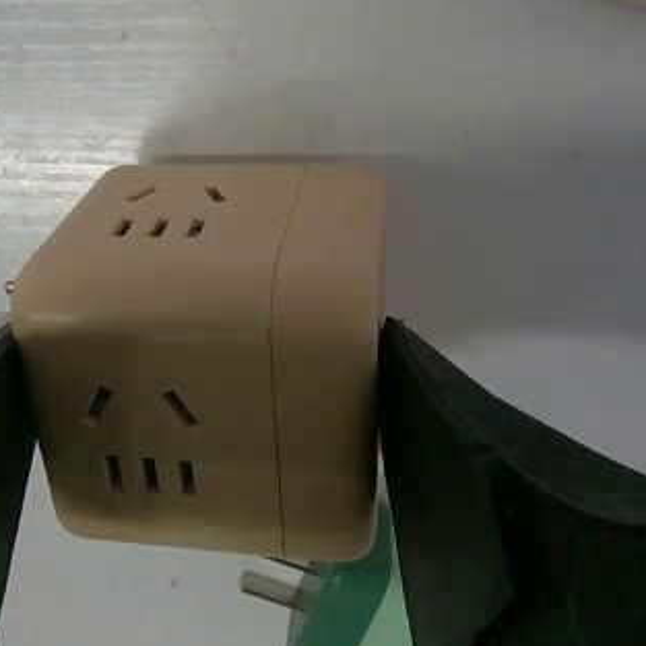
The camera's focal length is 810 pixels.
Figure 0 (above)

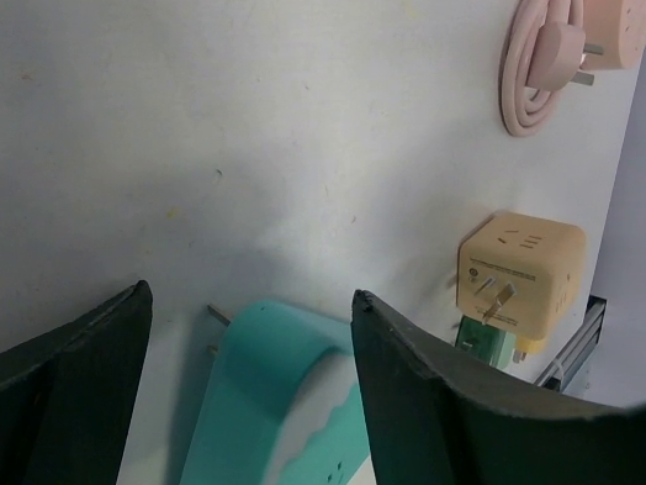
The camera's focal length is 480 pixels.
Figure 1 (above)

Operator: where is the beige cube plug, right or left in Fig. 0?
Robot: left
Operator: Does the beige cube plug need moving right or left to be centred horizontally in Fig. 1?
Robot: left
